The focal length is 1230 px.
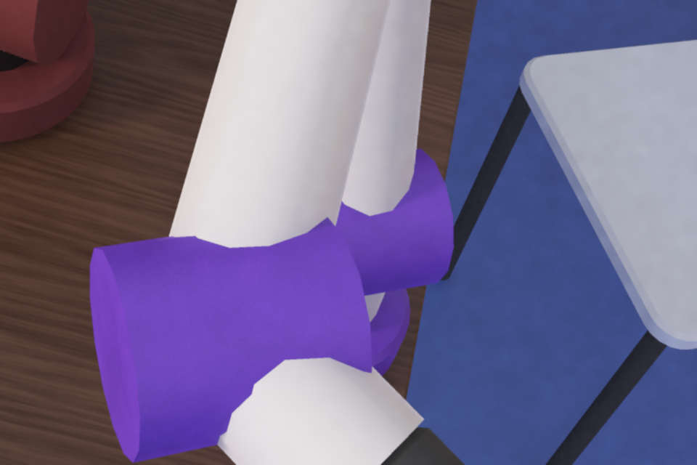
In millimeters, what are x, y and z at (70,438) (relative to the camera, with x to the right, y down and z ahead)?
(-149, 110, 656)

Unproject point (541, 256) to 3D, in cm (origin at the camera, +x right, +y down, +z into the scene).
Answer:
(31.3, 3.8, 199.5)

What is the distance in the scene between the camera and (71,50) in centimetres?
77.2

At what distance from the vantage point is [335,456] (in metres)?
0.397

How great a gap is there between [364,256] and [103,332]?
0.683 ft

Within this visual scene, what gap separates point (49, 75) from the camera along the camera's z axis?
75.6 cm

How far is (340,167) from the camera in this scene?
0.442 m

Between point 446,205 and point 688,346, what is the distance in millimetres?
834

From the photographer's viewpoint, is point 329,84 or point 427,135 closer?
point 329,84

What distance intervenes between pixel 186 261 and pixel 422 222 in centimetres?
23.9

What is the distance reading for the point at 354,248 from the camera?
0.613 meters

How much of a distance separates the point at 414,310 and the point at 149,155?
0.195m

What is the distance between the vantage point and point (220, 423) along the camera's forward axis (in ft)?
1.331

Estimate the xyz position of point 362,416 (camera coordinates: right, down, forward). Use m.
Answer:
(0.005, 0.060, 0.403)

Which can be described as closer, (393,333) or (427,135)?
(393,333)

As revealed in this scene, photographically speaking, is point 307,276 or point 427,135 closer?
point 307,276

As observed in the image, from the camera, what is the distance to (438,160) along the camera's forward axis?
2.724 feet

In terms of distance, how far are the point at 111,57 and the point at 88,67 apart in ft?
0.160

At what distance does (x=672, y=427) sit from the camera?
1850 millimetres

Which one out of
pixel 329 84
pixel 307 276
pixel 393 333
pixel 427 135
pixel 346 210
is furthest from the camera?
pixel 427 135

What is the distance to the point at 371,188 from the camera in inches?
23.89

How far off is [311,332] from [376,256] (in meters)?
0.216

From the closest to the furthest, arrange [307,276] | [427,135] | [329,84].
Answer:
[307,276] < [329,84] < [427,135]
